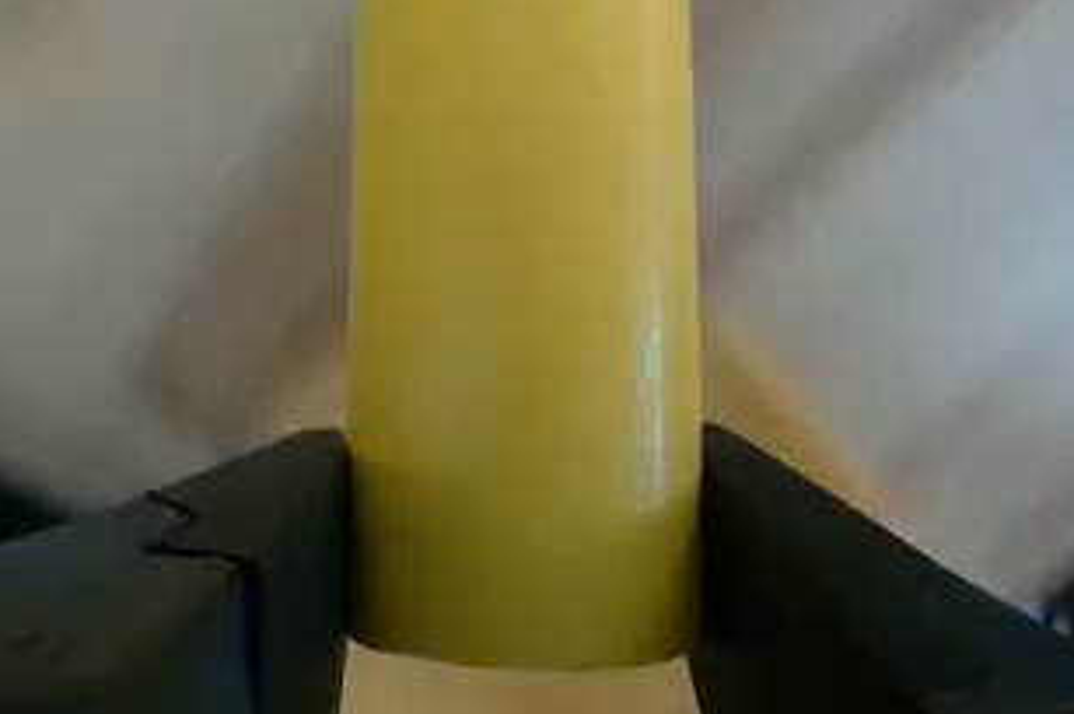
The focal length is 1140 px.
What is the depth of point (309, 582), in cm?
7.9
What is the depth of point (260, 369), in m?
0.241
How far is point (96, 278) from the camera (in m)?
0.228
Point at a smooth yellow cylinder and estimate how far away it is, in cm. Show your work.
Location: (519, 337)
Edge pixels: (355, 280), (694, 280)
Apparent size = 694 - 355 = 339 px
Actual size ≈ 2.8 cm
Depth = focal length · actual size / apparent size = 1140 · 2.8 / 339 = 9.4 cm
